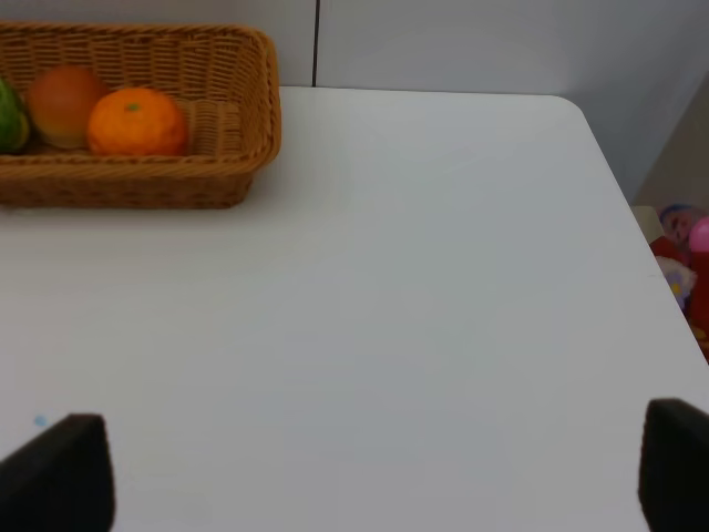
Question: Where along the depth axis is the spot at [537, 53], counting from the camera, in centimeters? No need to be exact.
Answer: 65 cm

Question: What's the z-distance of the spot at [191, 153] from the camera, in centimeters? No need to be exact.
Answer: 57 cm

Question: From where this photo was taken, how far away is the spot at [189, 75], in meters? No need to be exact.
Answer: 0.61 m

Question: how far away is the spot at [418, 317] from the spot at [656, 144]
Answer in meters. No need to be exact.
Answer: 0.44 m

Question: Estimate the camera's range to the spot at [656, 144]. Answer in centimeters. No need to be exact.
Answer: 75 cm

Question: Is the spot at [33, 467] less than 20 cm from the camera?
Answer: yep

